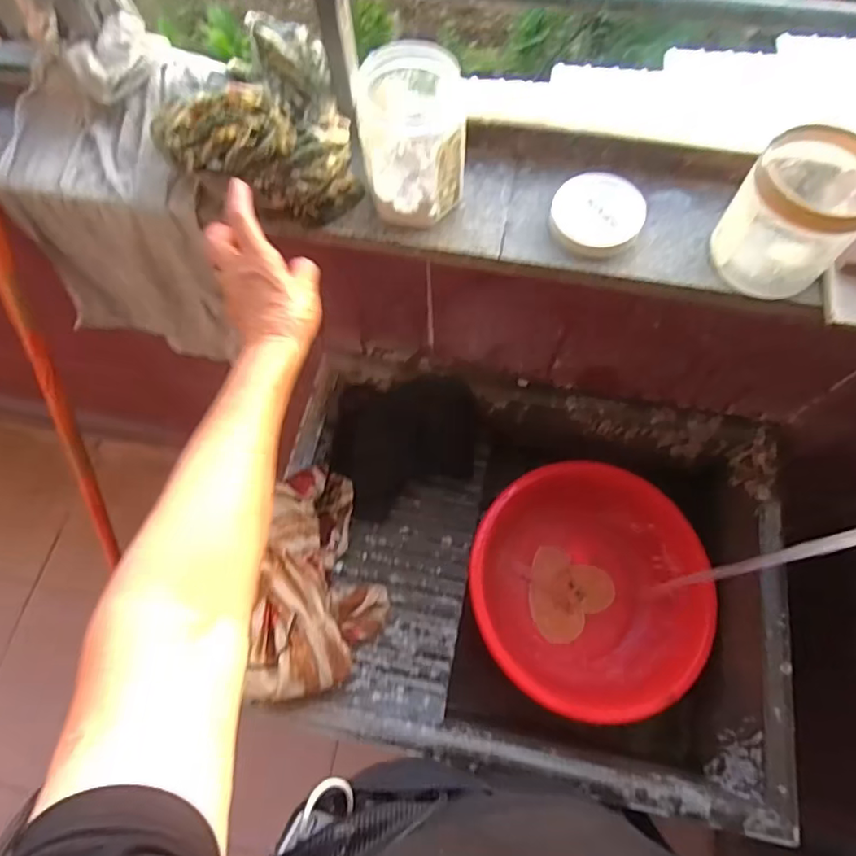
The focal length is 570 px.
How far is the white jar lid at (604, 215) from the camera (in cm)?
54.9
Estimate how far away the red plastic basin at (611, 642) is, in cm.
74.3
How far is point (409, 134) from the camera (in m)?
0.473
